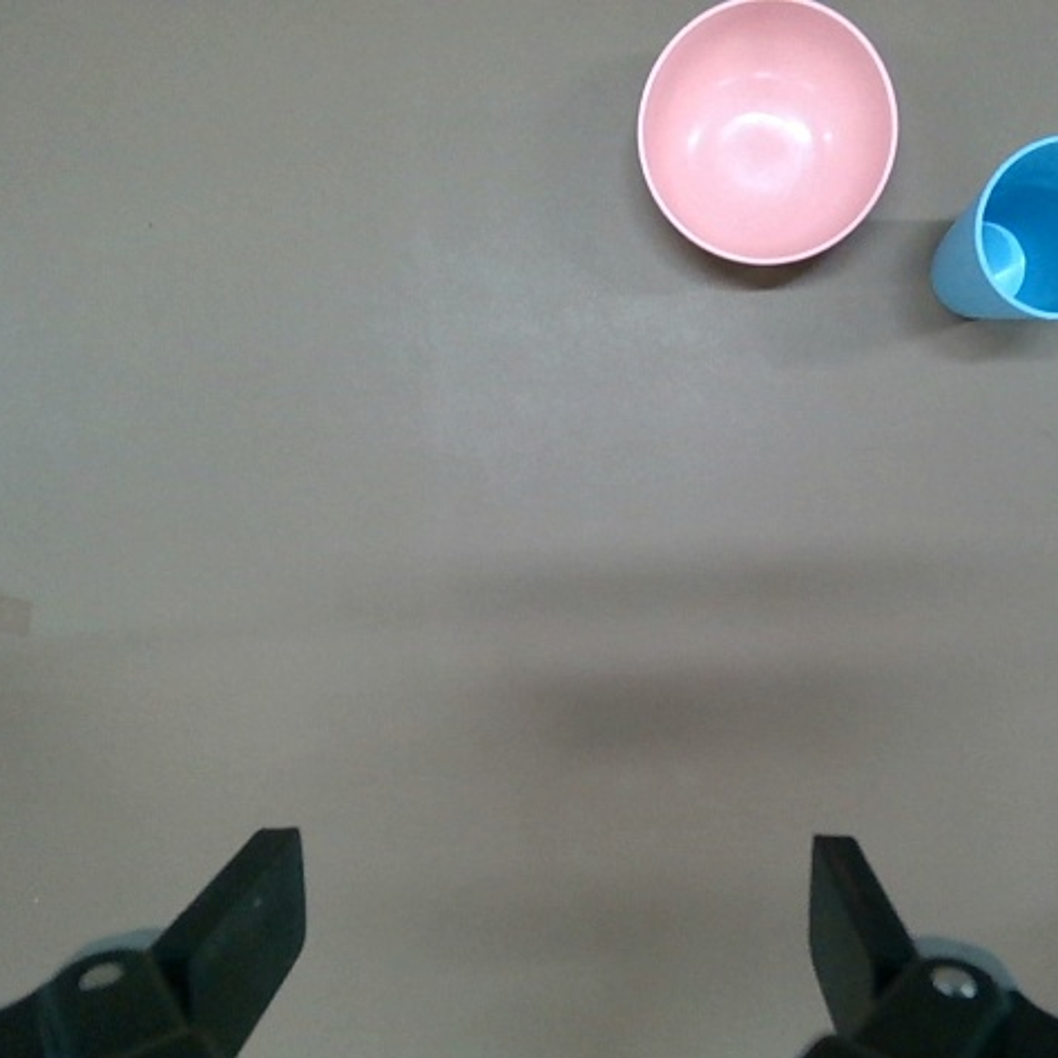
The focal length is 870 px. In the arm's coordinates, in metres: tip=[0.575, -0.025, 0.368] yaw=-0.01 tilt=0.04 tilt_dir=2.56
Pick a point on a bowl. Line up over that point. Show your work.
Bowl: pixel (766, 128)
Going straight down, the gripper lands at: (618, 579)
Offset right in the image ≈ 0.088 m
Offset up in the image ≈ 0.257 m
Image right, in the arm's axes = (cos(yaw), sin(yaw)) = (cos(-0.01), sin(-0.01)) = (1.000, -0.010)
Image up, in the arm's axes = (-sin(yaw), cos(yaw)) = (0.010, 1.000)
Move = offset right × image right + offset up × image up = 0.088 × (1.000, -0.010) + 0.257 × (0.010, 1.000) = (0.091, 0.256) m
New position = tip + move = (0.575, -0.025) + (0.091, 0.256) = (0.666, 0.231) m
Length of the move = √(0.091² + 0.256²) = 0.272 m
Already lined up (within 0.02 m)? 0.272 ≥ 0.02, so no
